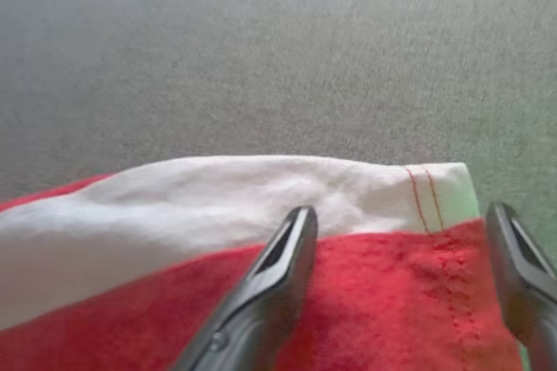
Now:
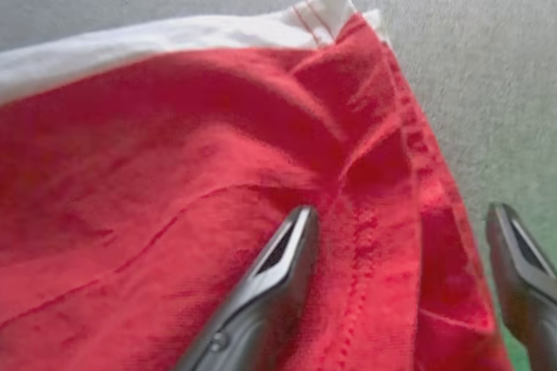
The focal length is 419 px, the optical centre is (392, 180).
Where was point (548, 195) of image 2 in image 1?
out of view
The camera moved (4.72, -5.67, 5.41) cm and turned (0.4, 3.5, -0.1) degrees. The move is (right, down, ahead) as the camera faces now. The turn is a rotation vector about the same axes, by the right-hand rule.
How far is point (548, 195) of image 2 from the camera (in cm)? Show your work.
In image 1: out of view, so can't triangulate
Depth ≈ 11.4 cm
